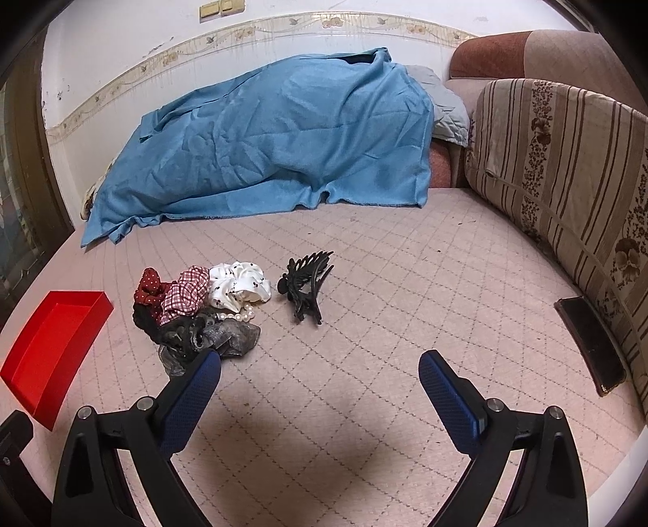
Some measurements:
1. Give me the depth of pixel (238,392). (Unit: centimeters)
20.4
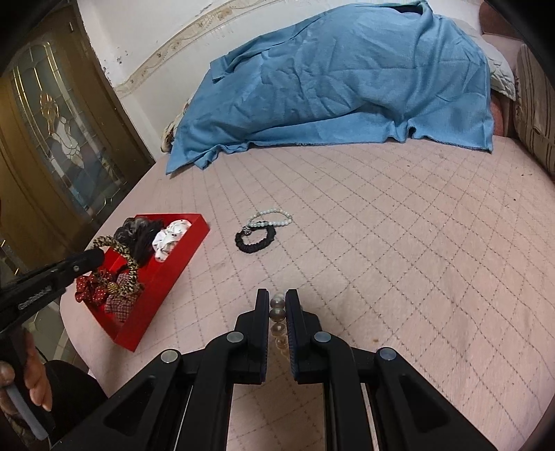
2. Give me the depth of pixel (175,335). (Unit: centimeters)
22.1
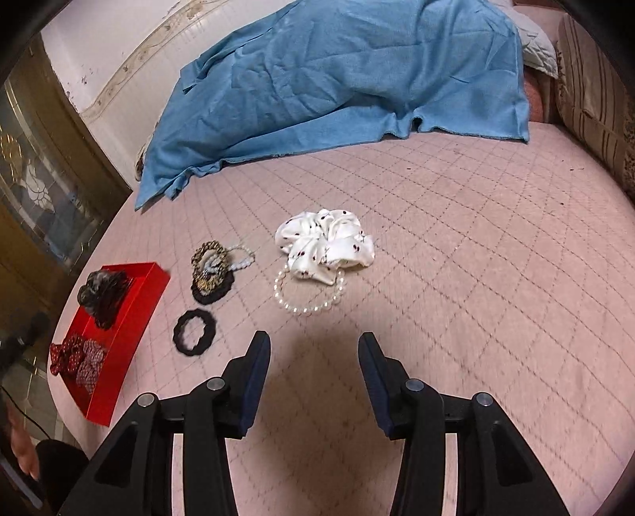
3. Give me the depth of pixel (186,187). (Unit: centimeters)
51.4
